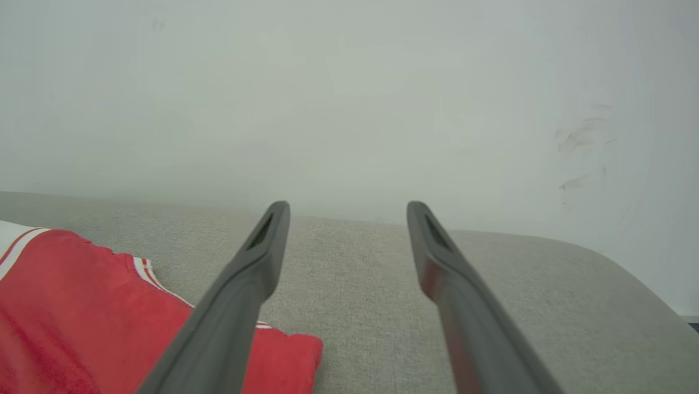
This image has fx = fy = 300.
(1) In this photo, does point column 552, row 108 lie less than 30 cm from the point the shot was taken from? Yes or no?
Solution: No.
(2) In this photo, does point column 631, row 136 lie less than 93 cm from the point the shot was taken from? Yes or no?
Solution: Yes.
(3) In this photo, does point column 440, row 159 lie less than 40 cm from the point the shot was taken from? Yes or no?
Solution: No.
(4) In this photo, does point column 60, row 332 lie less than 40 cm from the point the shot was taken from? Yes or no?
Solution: Yes.
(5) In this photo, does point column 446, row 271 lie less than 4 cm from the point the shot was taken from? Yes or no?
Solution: No.
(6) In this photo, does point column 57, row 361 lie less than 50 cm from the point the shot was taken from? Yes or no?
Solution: Yes.
